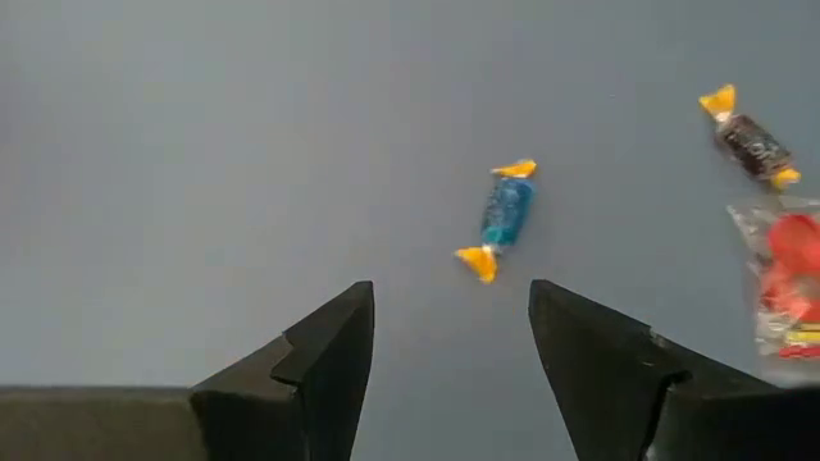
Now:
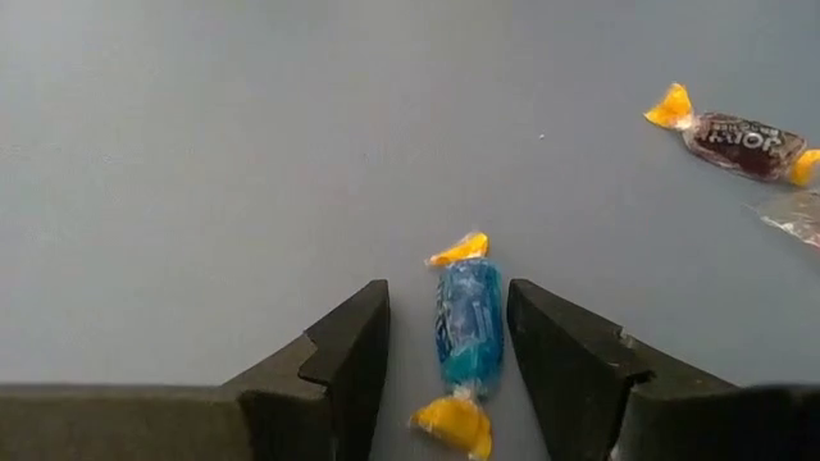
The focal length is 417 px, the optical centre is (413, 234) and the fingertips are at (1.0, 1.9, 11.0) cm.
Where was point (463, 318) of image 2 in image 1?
[501, 211]
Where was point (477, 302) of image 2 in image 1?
[511, 205]
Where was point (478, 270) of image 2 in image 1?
[520, 187]
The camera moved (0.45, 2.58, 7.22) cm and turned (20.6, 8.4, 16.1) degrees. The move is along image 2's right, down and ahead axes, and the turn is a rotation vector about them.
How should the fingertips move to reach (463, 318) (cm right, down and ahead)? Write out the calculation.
Match in image 1: (501, 211)
Lens distortion: small
Without the rotation = (501, 211) rotated by (-20.6, -8.4, -16.1) degrees = (452, 346)
Parallax in y = 346 - 318 = 28 px
Pixels from centre = 346 - 234 = 112 px
Depth = (focal length * move down - pixels from centre * move ahead) / parallax = (417 * 2.58 - 112 * 7.22) / 28 = (1075.86 - 808.64) / 28 = 267.22 / 28 = 9.5 cm
Right of the camera = (x - centre x) * depth / focal length = (463 - 413) * 9.5 / 417 = 1.1 cm
Down from the camera = (y - centre y) * depth / focal length = (318 - 234) * 9.5 / 417 = 1.9 cm
Offset = (right, down, depth) - fingertips = (1.1, 1.9, 9.5) - (1.0, 1.9, 11.0) = (0.1, 0.0, -1.5) cm
Is that point where the fingertips would close? yes
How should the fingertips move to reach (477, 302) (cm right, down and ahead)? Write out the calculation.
Match in image 1: (511, 205)
Lens distortion: small
Without the rotation = (511, 205) rotated by (-20.6, -8.4, -16.1) degrees = (460, 337)
Parallax in y = 337 - 302 = 35 px
Pixels from centre = 337 - 234 = 103 px
Depth = (focal length * move down - pixels from centre * move ahead) / parallax = (417 * 2.58 - 103 * 7.22) / 35 = (1075.86 - 743.66) / 35 = 332.2 / 35 = 9.5 cm
Right of the camera = (x - centre x) * depth / focal length = (477 - 413) * 9.5 / 417 = 1.5 cm
Down from the camera = (y - centre y) * depth / focal length = (302 - 234) * 9.5 / 417 = 1.5 cm
Offset = (right, down, depth) - fingertips = (1.5, 1.5, 9.5) - (1.0, 1.9, 11.0) = (0.5, -0.4, -1.5) cm
Is that point where the fingertips would close? yes
